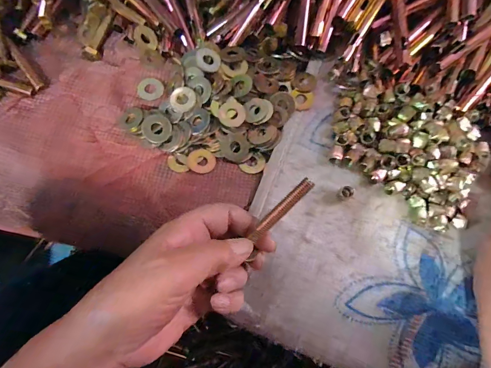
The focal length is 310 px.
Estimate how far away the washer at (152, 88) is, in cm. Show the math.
Opposite edges: (136, 89), (164, 89)
Actual size ≈ 2.7 cm
Size in the image = 164 - 136 = 28 px
Depth = focal length · actual size / size in the image = 310 · 2.7 / 28 = 29.9 cm
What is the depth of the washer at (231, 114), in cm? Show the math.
Opposite edges: (231, 97), (231, 128)
Actual size ≈ 2.8 cm
Size in the image = 128 - 97 = 31 px
Depth = focal length · actual size / size in the image = 310 · 2.8 / 31 = 28.0 cm
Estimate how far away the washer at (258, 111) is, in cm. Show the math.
Opposite edges: (244, 109), (273, 109)
Actual size ≈ 2.7 cm
Size in the image = 273 - 244 = 29 px
Depth = focal length · actual size / size in the image = 310 · 2.7 / 29 = 28.9 cm
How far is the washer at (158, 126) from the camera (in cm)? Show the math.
Opposite edges: (156, 111), (156, 145)
Actual size ≈ 3.1 cm
Size in the image = 145 - 111 = 34 px
Depth = focal length · actual size / size in the image = 310 · 3.1 / 34 = 28.3 cm
